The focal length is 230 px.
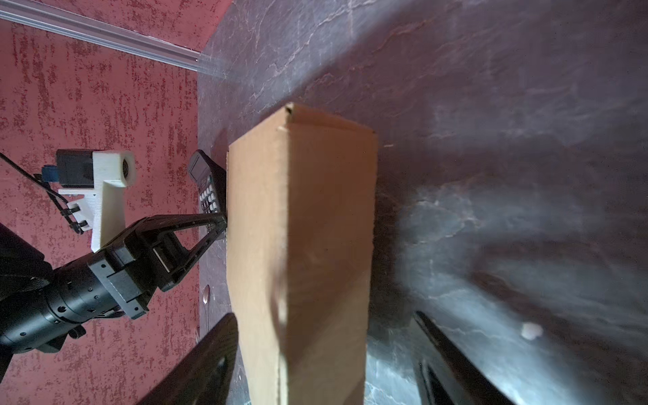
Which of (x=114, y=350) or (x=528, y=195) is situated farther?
(x=114, y=350)

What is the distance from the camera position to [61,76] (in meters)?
0.478

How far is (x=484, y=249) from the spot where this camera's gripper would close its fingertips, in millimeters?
78

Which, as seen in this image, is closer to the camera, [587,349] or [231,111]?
[587,349]

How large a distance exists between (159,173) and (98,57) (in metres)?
0.263

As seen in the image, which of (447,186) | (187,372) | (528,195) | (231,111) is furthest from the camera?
(231,111)

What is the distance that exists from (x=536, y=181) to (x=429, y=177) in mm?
40

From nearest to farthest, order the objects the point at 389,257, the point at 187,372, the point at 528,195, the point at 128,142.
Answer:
the point at 187,372 → the point at 528,195 → the point at 389,257 → the point at 128,142

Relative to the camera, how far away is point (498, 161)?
0.306ft

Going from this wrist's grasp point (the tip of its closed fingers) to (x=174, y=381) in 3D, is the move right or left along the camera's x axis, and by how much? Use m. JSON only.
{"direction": "left", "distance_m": 0.039}

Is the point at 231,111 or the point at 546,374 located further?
the point at 231,111

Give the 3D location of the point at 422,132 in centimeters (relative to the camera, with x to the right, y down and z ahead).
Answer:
(5.3, -3.1, 11.8)

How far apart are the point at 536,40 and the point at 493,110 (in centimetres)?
2.4

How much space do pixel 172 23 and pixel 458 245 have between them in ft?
2.084

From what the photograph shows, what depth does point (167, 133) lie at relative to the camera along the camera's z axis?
1.971ft

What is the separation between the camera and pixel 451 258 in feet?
0.358

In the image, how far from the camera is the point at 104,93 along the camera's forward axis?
52.0 centimetres

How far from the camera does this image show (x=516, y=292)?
0.090 m

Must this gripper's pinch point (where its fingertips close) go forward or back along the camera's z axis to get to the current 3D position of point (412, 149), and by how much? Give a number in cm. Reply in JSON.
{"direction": "forward", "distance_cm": 2.9}

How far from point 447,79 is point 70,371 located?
900mm

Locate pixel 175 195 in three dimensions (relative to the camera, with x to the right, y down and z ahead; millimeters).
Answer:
(-399, -2, 628)

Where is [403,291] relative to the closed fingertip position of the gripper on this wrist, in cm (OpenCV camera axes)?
(4.9, 0.0, 3.6)

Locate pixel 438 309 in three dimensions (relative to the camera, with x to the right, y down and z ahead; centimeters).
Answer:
(6.0, 5.3, 11.5)

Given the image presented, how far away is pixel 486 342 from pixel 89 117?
754 mm

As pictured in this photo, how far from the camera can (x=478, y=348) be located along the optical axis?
0.331ft

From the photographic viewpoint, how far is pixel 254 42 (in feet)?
0.940

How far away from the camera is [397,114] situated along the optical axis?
0.129 metres
